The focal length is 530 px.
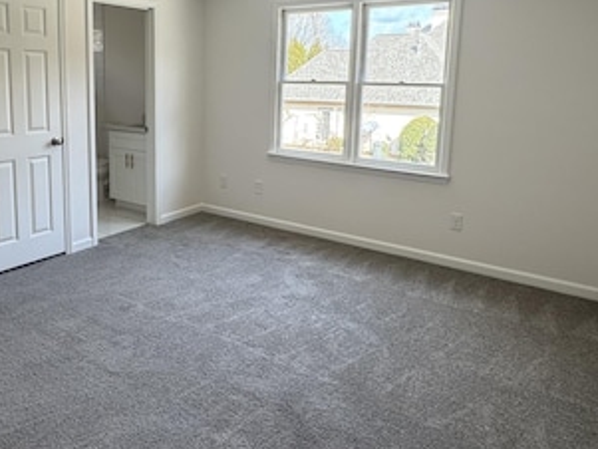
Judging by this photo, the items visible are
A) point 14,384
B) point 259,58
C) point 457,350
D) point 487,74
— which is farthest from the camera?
point 259,58

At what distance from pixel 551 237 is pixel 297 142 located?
2145 millimetres

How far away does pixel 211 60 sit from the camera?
5180 mm

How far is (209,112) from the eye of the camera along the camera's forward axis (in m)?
5.37

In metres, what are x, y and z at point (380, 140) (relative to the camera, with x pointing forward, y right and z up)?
(4.66, 0.65, 0.75)

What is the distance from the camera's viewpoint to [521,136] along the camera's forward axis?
13.4 feet

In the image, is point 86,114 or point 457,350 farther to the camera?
point 86,114

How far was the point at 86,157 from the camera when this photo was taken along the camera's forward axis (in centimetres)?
421

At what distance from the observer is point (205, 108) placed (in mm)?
5371

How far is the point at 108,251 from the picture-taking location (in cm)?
435

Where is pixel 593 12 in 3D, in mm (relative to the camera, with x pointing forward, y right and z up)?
(3688, 1857, 1405)

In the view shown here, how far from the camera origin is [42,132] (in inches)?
149

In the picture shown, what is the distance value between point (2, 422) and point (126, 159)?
357 cm

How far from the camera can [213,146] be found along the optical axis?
5442mm

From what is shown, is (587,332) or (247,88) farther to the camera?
(247,88)

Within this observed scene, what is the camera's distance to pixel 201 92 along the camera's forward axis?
5.31m

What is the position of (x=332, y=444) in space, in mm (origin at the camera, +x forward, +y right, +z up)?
(2385, 105, -880)

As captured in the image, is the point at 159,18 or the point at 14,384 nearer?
the point at 14,384

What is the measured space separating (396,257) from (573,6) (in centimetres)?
220

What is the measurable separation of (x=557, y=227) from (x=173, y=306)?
272 cm

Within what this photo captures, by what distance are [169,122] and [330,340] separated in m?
2.80

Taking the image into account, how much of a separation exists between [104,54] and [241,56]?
2.10 metres

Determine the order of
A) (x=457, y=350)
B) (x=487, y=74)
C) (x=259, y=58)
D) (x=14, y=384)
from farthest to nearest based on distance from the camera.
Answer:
(x=259, y=58)
(x=487, y=74)
(x=457, y=350)
(x=14, y=384)
